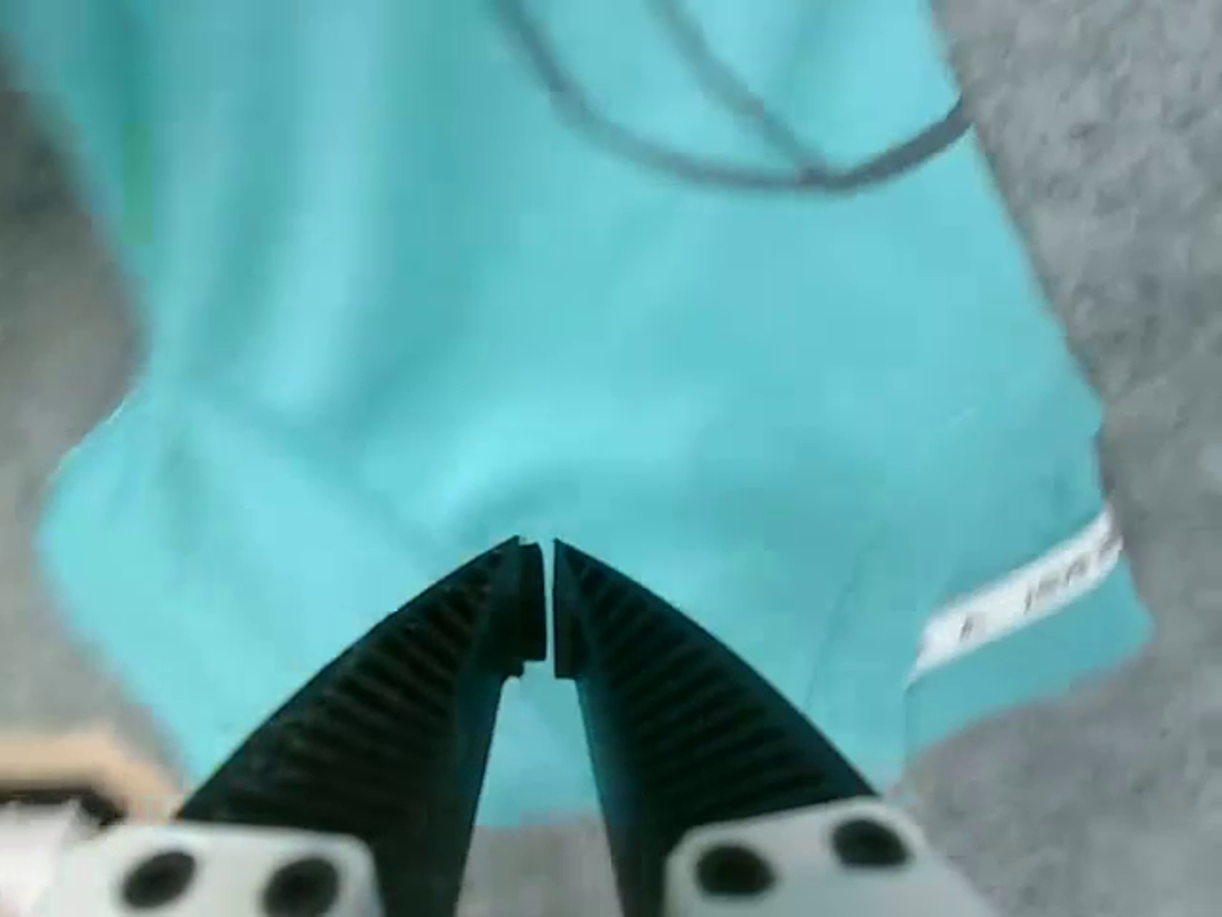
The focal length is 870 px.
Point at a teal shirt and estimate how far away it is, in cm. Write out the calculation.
Pixel: (573, 287)
Endpoints: (130, 395), (1093, 395)
Size in pixels = 1093 - 130 = 963 px
True size ~ 19.1 cm
Depth = focal length * true size / size in pixels = 870 * 19.1 / 963 = 17.3 cm
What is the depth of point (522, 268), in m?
0.162
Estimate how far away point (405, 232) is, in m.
0.160
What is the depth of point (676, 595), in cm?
19.1
